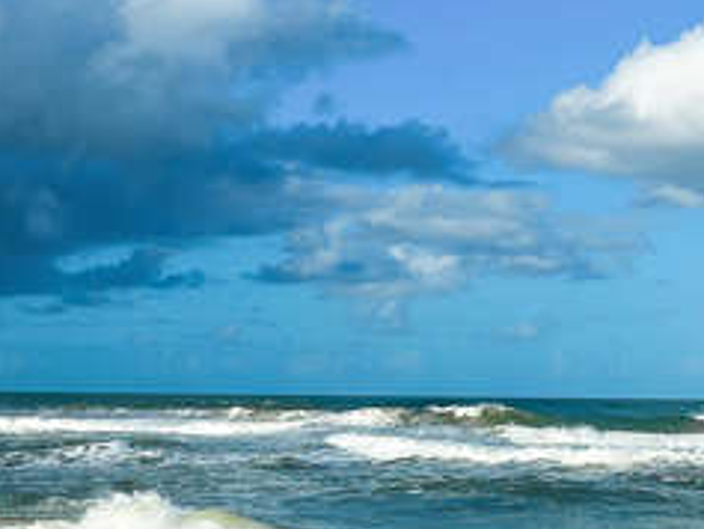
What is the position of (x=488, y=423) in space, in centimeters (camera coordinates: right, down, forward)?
(599, 709, 5522)

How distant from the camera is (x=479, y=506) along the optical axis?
22.7 meters

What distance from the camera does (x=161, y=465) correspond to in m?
31.3

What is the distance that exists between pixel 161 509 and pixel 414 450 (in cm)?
1840

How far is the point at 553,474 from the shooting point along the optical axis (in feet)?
95.7

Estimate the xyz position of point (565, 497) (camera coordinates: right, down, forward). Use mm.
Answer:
(4117, 4548, 24227)

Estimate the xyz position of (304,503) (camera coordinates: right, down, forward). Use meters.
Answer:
(-0.89, 4.49, 22.96)

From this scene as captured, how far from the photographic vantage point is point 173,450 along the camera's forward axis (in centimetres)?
3698

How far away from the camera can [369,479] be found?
2766cm

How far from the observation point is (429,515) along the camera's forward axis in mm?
21313

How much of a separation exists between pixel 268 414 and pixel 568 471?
3346cm

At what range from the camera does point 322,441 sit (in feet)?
136

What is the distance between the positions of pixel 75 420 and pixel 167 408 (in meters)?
17.9

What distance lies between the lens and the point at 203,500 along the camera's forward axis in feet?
75.8

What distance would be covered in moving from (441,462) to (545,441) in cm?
1255

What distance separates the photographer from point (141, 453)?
35.3 m

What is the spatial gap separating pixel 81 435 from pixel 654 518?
2832 cm
